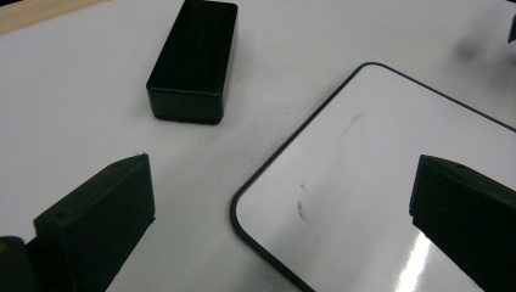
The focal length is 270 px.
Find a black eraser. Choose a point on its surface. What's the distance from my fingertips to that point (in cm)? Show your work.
Where the fingertips would meet: pixel (280, 163), depth ≈ 11.4 cm
Black eraser: pixel (186, 83), depth ≈ 17.1 cm
Ahead = object depth - fingertip depth = 17.1 - 11.4 = 5.7 cm
Right of the fingertips ≈ -5.6 cm
Down from the fingertips ≈ -4.8 cm
Distance = √(ahead² + right² + down²) = √(5.7² + (-5.6)² + (-4.8)²) = 9.3 cm
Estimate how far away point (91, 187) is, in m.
0.067
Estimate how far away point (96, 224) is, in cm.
6.2
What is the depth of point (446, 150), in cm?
19.2
